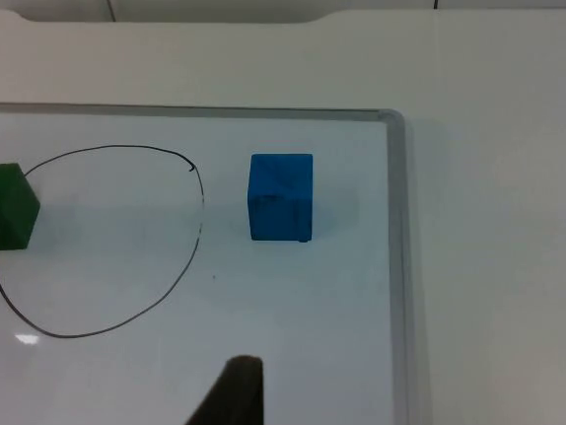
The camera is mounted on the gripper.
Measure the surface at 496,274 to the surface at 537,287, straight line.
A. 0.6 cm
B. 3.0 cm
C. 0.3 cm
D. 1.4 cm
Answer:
B
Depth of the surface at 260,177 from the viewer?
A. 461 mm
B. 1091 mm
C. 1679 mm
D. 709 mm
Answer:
A
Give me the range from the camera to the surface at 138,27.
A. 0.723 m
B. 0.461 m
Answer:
A
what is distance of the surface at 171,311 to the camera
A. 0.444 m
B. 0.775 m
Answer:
A
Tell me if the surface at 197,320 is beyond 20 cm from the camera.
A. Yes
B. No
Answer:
A
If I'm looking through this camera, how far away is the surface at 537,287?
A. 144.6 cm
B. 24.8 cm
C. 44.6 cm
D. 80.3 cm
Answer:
C
